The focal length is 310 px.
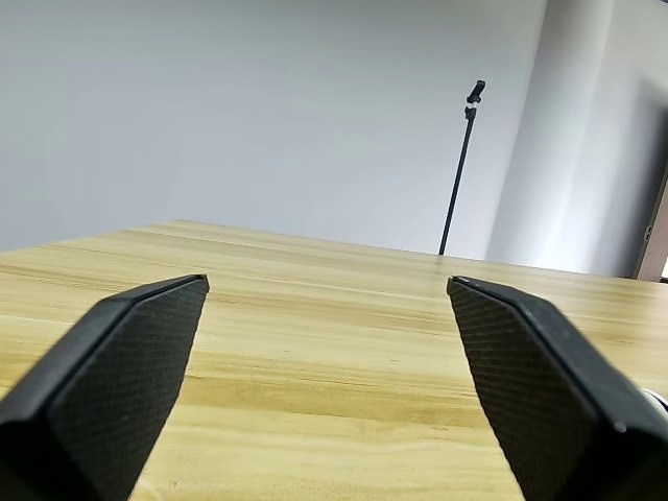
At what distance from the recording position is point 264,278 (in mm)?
424

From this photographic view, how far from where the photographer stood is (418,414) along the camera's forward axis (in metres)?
0.20

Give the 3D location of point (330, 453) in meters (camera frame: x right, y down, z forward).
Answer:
(-0.003, 0.095, 0.164)

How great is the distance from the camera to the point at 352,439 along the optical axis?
173 mm

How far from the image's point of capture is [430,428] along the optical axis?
19.1 cm

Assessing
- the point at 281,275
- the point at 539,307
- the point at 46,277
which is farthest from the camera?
the point at 281,275

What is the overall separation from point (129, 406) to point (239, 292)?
0.31 m

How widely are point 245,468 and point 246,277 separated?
0.963ft

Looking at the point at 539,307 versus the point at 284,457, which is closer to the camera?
the point at 539,307

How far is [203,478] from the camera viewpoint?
0.458ft

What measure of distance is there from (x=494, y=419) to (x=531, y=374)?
0.062ft

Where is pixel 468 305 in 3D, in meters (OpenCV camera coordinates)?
(0.037, 0.010, 0.088)

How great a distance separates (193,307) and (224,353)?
16.1 centimetres

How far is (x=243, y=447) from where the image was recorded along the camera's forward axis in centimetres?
15.9

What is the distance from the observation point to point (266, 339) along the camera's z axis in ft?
0.87

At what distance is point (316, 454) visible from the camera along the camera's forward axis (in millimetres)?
162

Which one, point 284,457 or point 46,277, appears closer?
point 284,457

